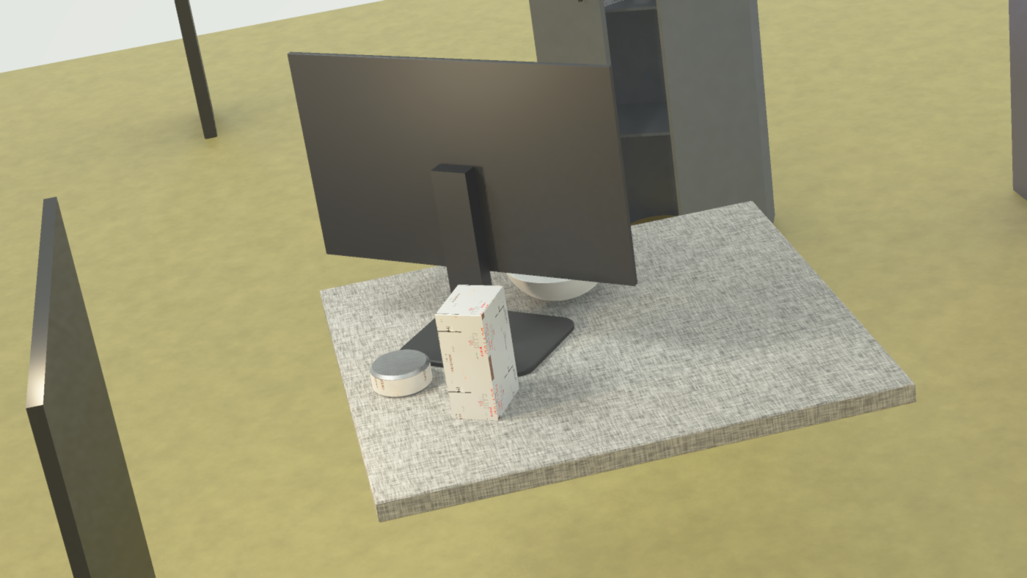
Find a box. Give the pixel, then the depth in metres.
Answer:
(477, 352), 2.436 metres

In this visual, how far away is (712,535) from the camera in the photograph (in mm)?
3487

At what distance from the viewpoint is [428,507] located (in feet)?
7.692

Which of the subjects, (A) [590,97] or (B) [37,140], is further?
(B) [37,140]

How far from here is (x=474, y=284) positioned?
8.567ft

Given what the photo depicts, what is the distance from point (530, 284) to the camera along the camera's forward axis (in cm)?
273.5

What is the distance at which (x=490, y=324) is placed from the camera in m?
2.439

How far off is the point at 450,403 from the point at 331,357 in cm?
192.6

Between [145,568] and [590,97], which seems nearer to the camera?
[590,97]

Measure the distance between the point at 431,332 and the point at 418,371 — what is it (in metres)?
0.164

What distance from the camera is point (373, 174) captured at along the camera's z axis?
264.5 centimetres

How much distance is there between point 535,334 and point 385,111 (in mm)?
385

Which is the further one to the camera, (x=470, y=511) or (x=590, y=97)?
(x=470, y=511)

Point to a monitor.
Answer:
(469, 173)

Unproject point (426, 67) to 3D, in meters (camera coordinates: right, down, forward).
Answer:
(-0.118, -0.300, 2.518)

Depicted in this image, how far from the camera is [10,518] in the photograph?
390.1 cm

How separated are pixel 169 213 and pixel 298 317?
3.069 ft

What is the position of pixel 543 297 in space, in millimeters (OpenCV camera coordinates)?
(45, 12, 2753)

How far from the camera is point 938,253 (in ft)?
14.575
